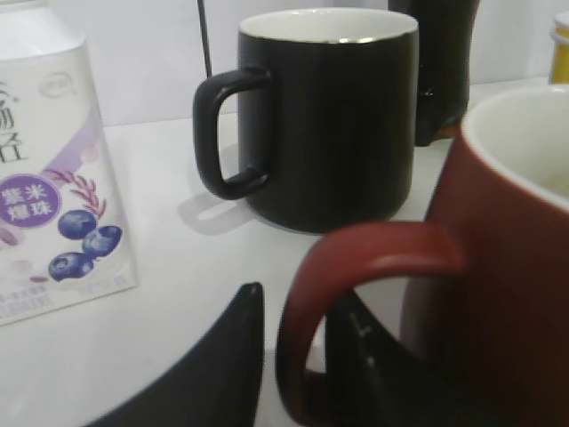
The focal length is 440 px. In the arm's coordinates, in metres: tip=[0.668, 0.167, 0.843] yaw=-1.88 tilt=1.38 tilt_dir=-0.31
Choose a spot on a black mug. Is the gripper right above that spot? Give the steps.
Black mug: at (324, 79)
Where the gripper would land: (294, 391)
Gap right in the image ≈ 0.013 m
Gap up in the image ≈ 0.088 m
Image right, in the arm's axes = (cos(yaw), sin(yaw)) = (cos(-1.88), sin(-1.88)) = (-0.304, -0.953)
Image up, in the arm's axes = (-sin(yaw), cos(yaw)) = (0.953, -0.304)
Move = gap right * image right + gap up * image up = 0.013 * (-0.304, -0.953) + 0.088 * (0.953, -0.304) = (0.080, -0.039) m
Target = tip + move = (0.668, 0.167) + (0.080, -0.039) = (0.748, 0.128) m
Length of the move = sqrt(0.080^2 + (-0.039)^2) = 0.089 m
Lined up (within 0.02 m)? 0.089 >= 0.02, so no
